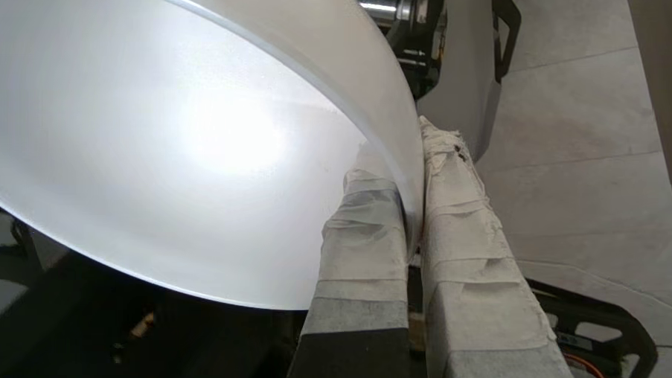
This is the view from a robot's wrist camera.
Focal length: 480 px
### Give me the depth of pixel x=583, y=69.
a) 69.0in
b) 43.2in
b

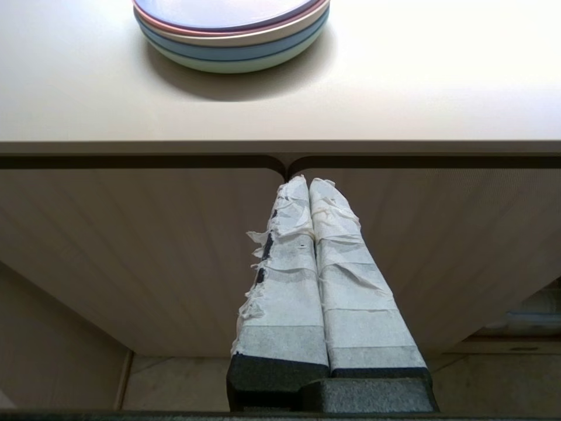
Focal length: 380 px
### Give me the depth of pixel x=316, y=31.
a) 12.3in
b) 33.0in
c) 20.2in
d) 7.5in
a

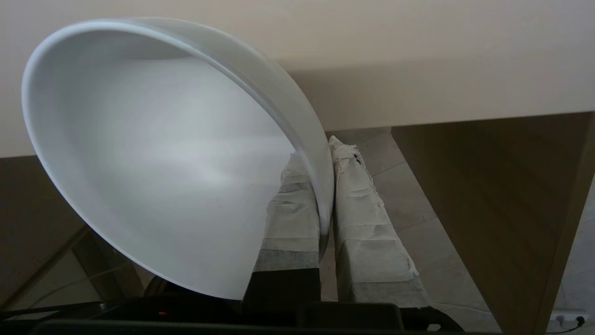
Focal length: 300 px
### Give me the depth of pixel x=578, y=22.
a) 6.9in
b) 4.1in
a

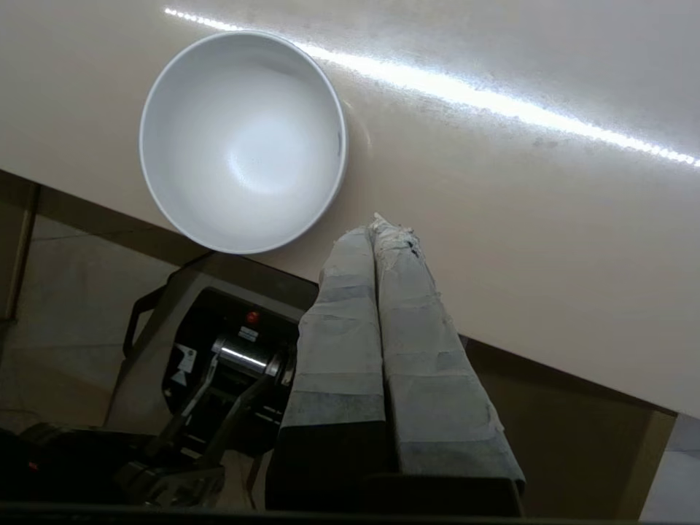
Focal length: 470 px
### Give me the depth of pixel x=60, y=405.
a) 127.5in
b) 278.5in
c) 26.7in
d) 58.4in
d

